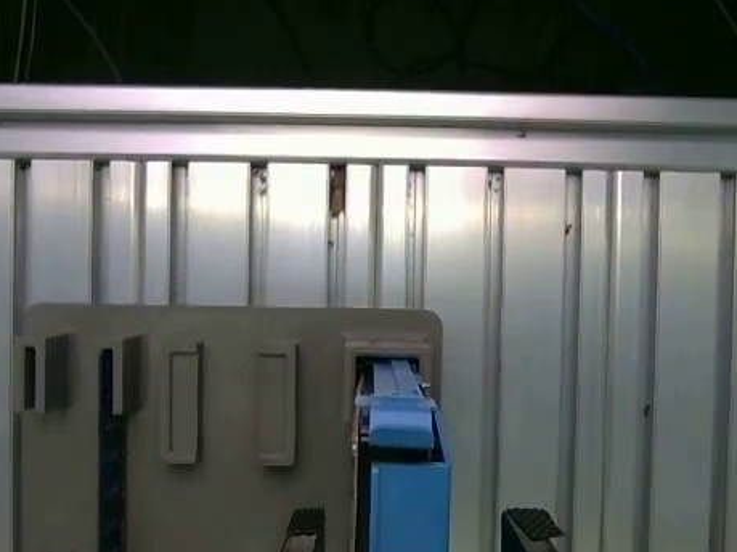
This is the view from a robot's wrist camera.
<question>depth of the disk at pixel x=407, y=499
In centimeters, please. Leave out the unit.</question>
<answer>16.2</answer>
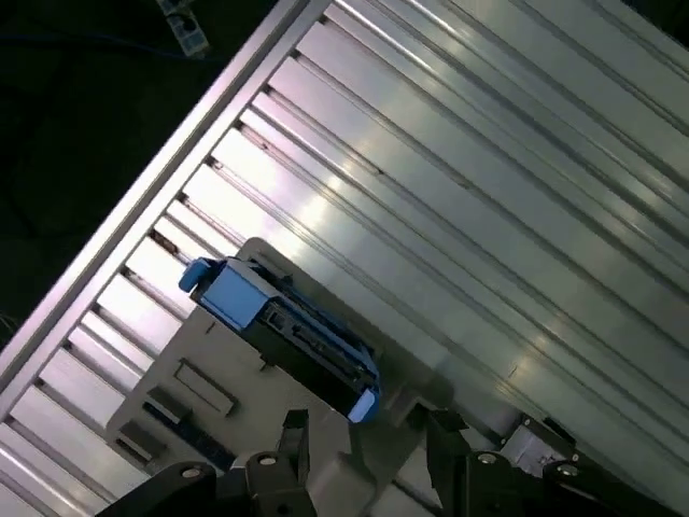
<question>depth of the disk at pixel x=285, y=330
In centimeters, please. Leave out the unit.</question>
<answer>21.1</answer>
